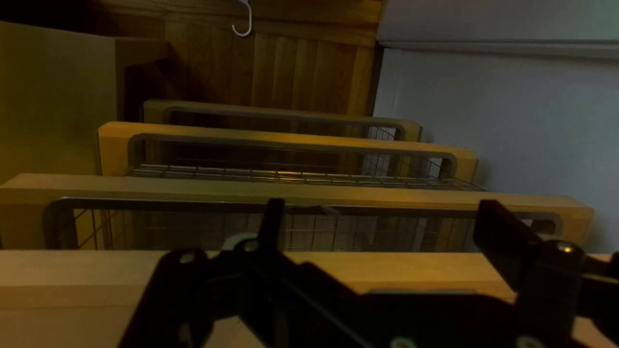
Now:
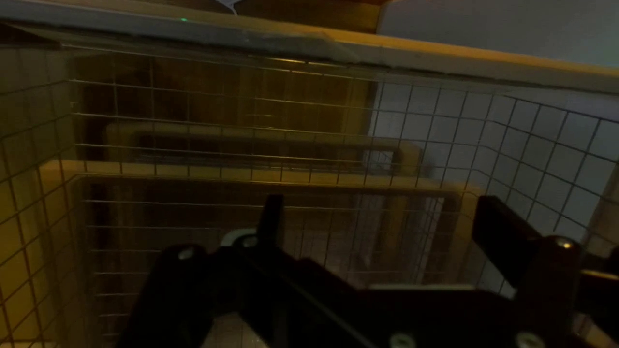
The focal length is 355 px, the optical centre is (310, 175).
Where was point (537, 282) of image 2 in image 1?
on the gripper
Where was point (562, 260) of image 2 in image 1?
on the gripper
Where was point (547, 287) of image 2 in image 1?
on the gripper
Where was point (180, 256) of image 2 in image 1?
on the gripper
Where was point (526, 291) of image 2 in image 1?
on the gripper
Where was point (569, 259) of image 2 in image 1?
on the gripper
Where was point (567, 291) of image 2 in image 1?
on the gripper
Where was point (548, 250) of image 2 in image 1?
on the gripper
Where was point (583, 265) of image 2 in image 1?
on the gripper
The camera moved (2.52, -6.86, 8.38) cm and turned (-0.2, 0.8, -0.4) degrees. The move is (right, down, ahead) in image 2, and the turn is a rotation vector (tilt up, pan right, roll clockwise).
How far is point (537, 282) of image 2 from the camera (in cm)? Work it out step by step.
Match in image 1: it moves with the camera, so can't triangulate
Depth ≈ 9.0 cm
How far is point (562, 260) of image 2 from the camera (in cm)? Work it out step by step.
Match in image 1: it moves with the camera, so can't triangulate
Depth ≈ 10.7 cm
